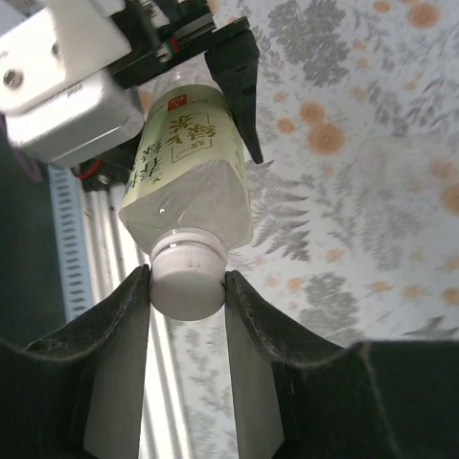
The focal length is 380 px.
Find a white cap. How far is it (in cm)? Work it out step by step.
Location: (187, 257)
Endpoints: (187, 320), (189, 229)
Size in the image = sqrt((189 - 187)**2 + (320 - 229)**2) = 91 px
Real size ~ 3.6 cm
Distance = focal length * real size / size in the image = 380 * 3.6 / 91 = 15.0 cm
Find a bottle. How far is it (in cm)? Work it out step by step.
Location: (185, 212)
Endpoints: (124, 200), (247, 185)
Size in the image = sqrt((247 - 124)**2 + (200 - 185)**2) = 124 px
Real size ~ 5.9 cm
Distance = focal length * real size / size in the image = 380 * 5.9 / 124 = 18.1 cm
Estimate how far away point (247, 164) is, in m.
0.506
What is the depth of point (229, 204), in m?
0.175
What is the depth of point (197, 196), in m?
0.170
